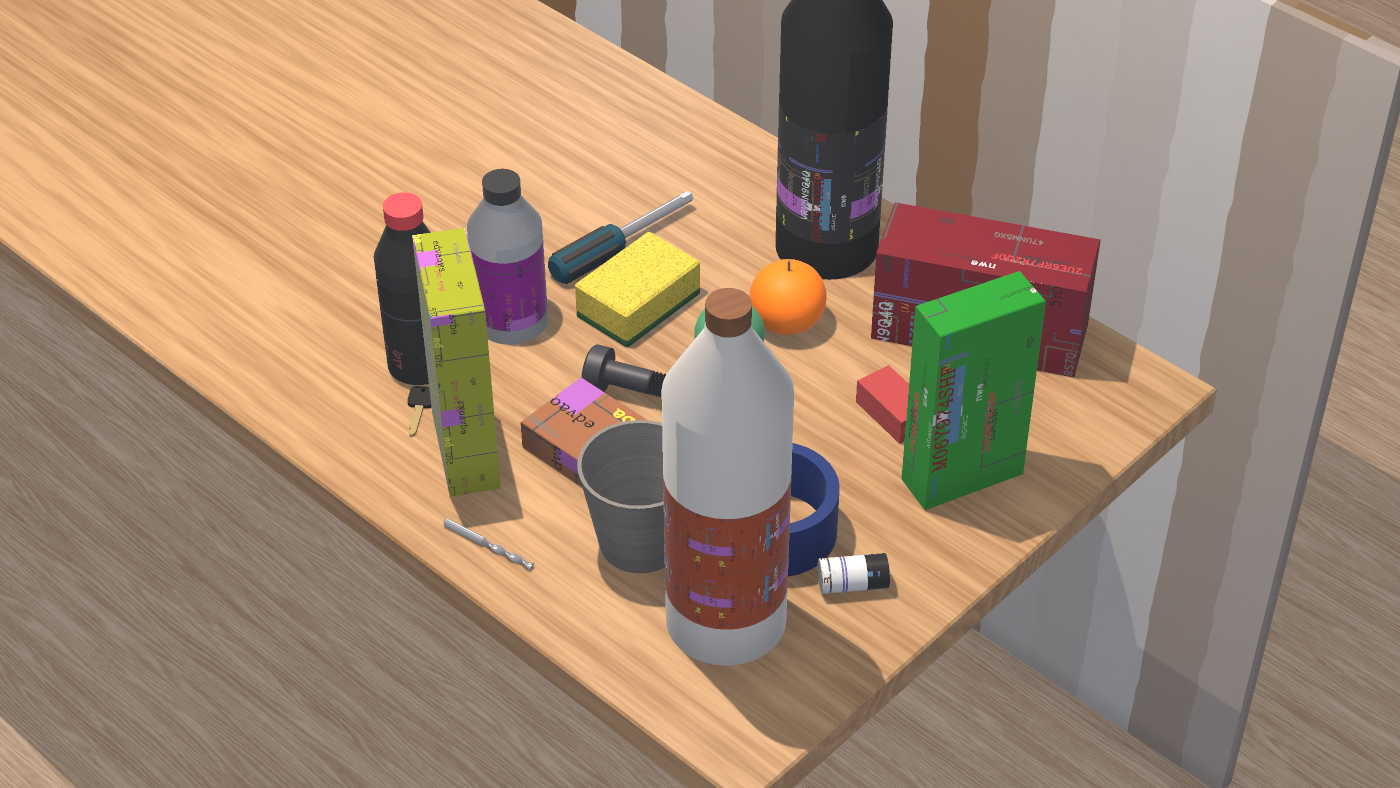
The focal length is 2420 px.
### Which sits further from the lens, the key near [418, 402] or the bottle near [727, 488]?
key

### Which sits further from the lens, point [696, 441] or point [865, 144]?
point [865, 144]

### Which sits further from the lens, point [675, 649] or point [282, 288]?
point [282, 288]

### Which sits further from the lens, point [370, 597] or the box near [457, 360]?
point [370, 597]

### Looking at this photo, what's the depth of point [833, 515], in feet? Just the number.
5.9

